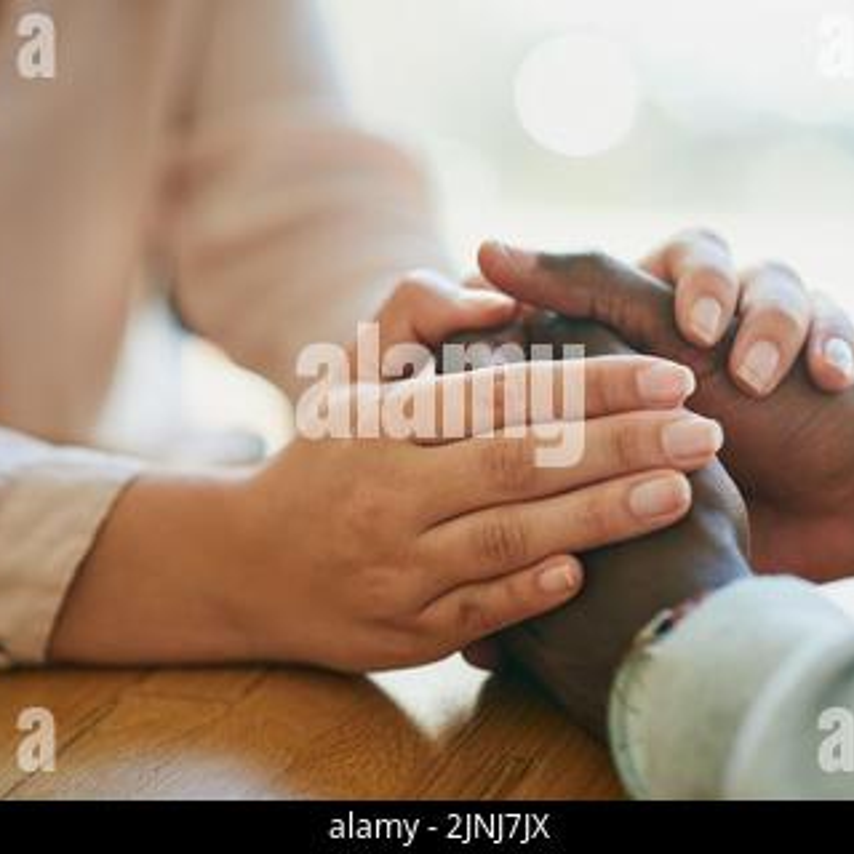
From the camera, how far is the spot at pixel [316, 471]? Reply in plain English.
From where the picture was taken, the spot at pixel [316, 471] is about 784 millimetres away.
Where along the depth axis is the shirt cuff located at [708, 684], counting from the camera? Reply in plain English.
The shirt cuff located at [708, 684] lies at roughly 635 millimetres from the camera.
What's the range from the camera to the spot at pixel [841, 425]? Reply in plain English.
The photo places the spot at pixel [841, 425] at a depth of 821 millimetres.
Does the spot at pixel [52, 484] sit beyond the 400 millimetres mark from the camera? Reply YES or NO.
YES
